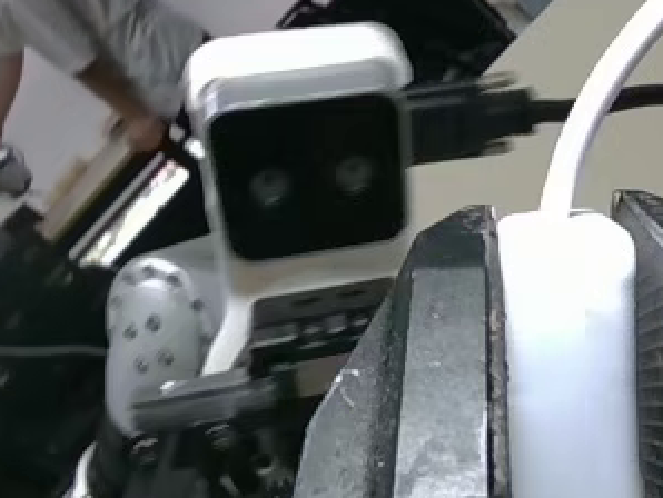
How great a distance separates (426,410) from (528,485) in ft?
0.057

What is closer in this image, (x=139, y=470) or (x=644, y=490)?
(x=644, y=490)

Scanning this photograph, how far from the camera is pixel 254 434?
0.194 metres

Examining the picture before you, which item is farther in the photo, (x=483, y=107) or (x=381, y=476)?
(x=483, y=107)

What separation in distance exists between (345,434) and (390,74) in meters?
0.128

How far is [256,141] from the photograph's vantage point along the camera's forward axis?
0.187 m

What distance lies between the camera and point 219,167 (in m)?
0.190

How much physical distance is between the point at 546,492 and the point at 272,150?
0.405 ft

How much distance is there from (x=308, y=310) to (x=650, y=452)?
0.131 m

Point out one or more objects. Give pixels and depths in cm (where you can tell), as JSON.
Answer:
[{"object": "person", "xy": [36, 18]}, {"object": "slim white switch", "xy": [568, 461], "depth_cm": 7.7}]

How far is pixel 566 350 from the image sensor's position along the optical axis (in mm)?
79

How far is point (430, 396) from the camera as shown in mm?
66

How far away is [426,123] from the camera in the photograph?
0.673ft

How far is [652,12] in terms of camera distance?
9.0 centimetres

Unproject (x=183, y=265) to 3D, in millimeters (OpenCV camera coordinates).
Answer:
(-54, 5, 342)

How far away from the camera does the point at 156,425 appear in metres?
0.192

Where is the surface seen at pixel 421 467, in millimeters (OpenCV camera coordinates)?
(6, 15, 62)
